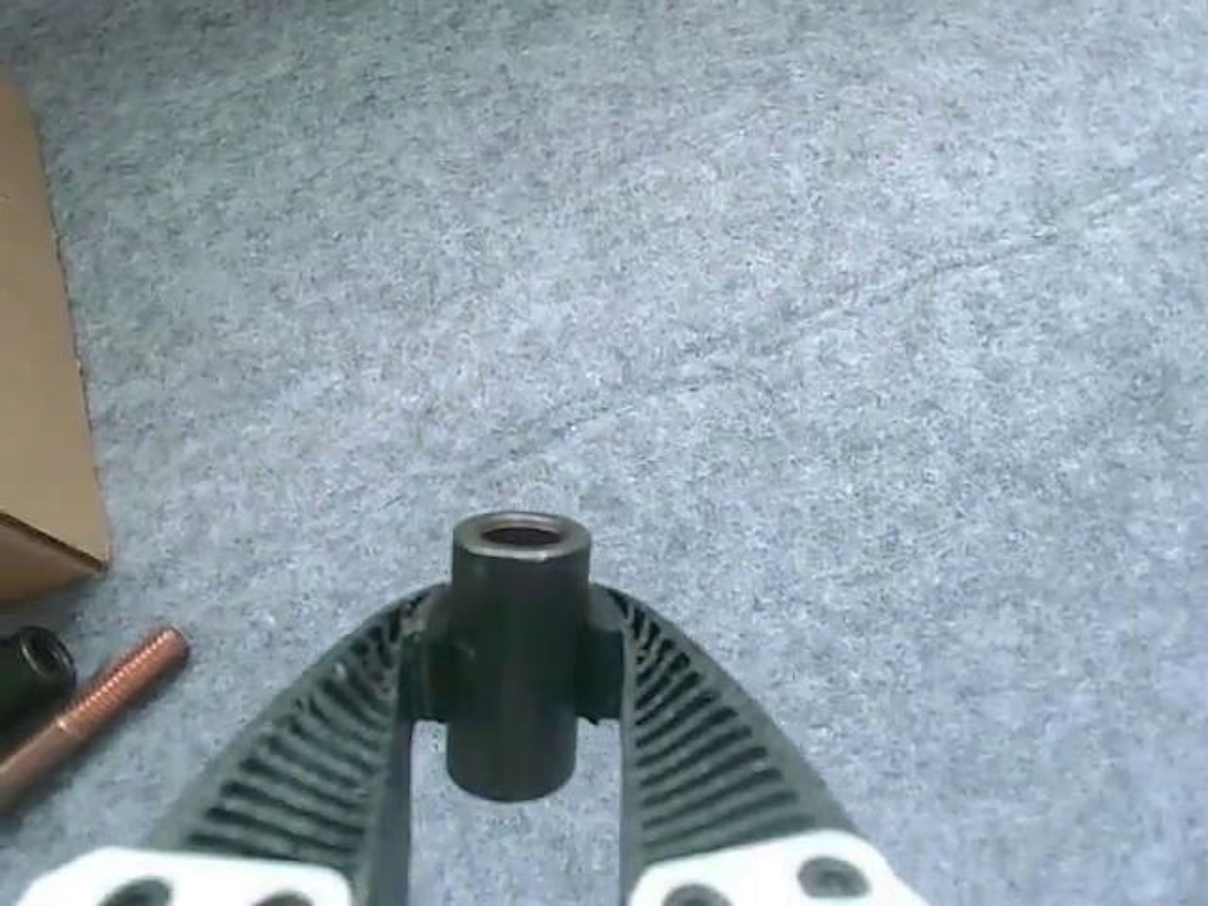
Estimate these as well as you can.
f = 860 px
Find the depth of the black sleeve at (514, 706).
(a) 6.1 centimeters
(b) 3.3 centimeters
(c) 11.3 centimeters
c
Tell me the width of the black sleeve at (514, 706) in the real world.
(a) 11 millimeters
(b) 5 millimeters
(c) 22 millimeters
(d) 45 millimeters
c
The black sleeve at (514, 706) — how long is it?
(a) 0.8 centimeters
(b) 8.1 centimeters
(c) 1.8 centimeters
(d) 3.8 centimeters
d
